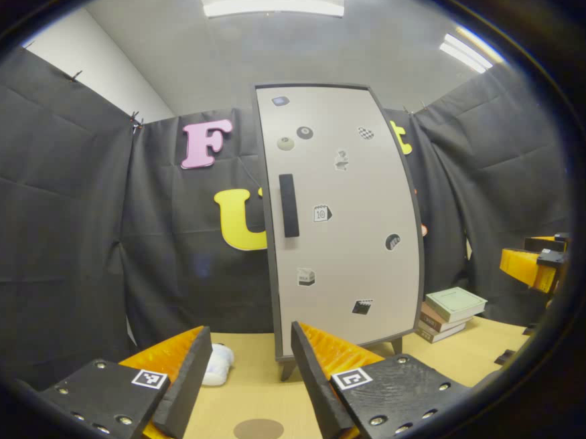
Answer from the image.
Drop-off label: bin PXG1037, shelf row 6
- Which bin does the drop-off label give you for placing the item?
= The label gives bin PXG1037.
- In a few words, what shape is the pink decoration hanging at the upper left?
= A capital letter F
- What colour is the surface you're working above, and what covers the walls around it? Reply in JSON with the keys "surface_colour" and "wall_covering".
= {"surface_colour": "pale yellow", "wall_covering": "dark fabric"}
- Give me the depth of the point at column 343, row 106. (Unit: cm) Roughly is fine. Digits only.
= 56
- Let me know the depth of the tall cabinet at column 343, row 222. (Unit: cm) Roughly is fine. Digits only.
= 49
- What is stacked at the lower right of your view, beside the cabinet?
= It's a small stack of books.
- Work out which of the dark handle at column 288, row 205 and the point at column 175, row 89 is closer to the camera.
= dark handle at column 288, row 205
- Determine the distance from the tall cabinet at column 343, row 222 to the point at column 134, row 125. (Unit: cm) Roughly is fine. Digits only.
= 150
